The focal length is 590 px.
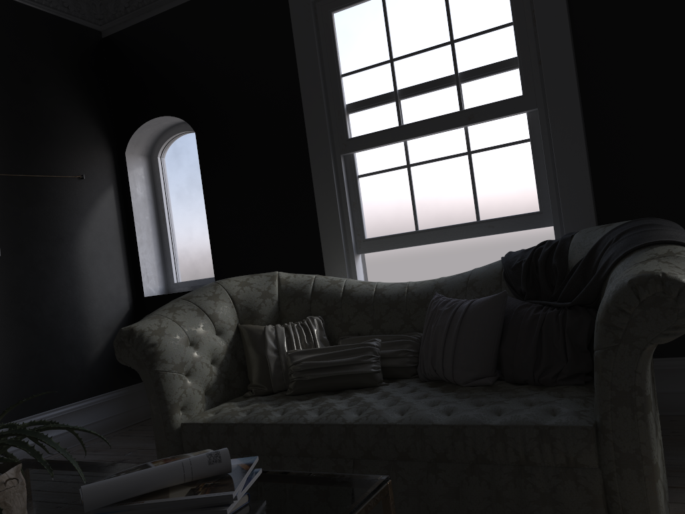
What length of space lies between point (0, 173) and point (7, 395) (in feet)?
5.32

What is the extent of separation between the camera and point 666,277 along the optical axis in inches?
76.3

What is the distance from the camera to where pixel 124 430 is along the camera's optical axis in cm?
498

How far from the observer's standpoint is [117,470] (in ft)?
6.01

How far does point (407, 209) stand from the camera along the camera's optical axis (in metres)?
4.11

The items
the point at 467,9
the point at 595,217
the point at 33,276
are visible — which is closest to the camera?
the point at 595,217

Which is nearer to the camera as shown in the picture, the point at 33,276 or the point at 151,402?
the point at 151,402

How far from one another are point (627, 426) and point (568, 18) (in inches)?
97.8

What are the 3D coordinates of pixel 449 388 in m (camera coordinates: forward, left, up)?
(2.88, -0.52, -0.58)

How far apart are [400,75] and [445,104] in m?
0.39

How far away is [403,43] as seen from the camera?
3992mm

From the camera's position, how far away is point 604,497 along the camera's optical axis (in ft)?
6.93

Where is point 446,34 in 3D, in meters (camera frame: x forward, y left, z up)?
(3.85, -0.68, 1.52)

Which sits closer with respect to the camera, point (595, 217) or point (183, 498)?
point (183, 498)

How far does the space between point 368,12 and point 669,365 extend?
297 centimetres

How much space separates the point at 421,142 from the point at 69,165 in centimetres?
293

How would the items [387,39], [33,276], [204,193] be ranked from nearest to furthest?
[387,39], [33,276], [204,193]

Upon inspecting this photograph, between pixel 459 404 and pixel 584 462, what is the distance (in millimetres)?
556

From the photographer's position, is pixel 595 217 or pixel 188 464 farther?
pixel 595 217

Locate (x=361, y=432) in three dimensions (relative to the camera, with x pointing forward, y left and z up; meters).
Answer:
(2.54, -0.08, -0.70)

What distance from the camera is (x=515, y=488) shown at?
2.24 meters

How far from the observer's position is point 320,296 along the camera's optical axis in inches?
146

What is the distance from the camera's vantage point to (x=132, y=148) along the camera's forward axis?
5.39m
